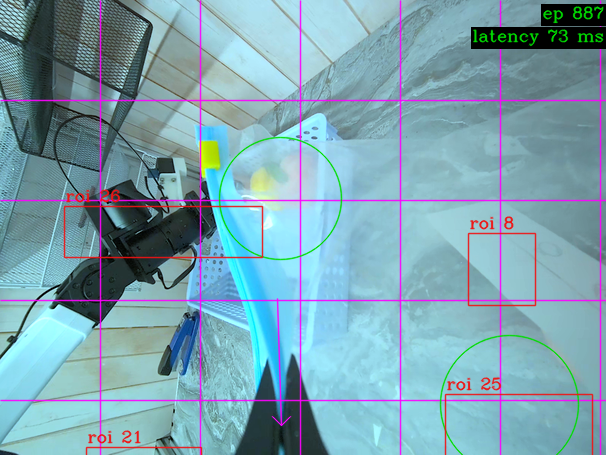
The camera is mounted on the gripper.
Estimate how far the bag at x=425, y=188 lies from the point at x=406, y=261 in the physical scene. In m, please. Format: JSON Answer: {"estimate_m": 0.078}
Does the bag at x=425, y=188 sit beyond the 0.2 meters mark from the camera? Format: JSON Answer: {"estimate": true}
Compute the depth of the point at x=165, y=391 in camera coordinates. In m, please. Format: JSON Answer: {"estimate_m": 0.696}
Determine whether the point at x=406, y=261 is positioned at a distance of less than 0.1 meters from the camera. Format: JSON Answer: {"estimate": false}
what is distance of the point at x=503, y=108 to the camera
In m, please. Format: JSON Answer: {"estimate_m": 0.253}
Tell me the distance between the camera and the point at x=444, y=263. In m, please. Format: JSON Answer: {"estimate_m": 0.265}
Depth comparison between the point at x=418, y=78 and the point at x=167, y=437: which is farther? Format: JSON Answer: {"estimate": "point at x=167, y=437"}
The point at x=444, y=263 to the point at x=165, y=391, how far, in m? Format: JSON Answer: {"estimate_m": 0.793}
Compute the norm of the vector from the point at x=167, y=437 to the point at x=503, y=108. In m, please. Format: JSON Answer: {"estimate_m": 0.946}
